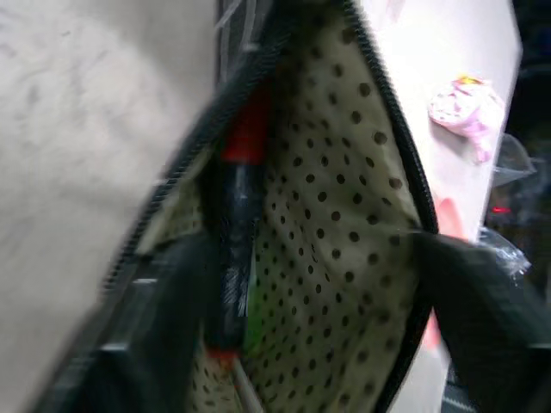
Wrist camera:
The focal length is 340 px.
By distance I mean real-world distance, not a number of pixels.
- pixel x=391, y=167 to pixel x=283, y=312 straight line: 3.3 in
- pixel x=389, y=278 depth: 4.0 in
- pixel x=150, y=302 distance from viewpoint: 2.4 in
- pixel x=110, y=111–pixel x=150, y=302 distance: 4.7 in
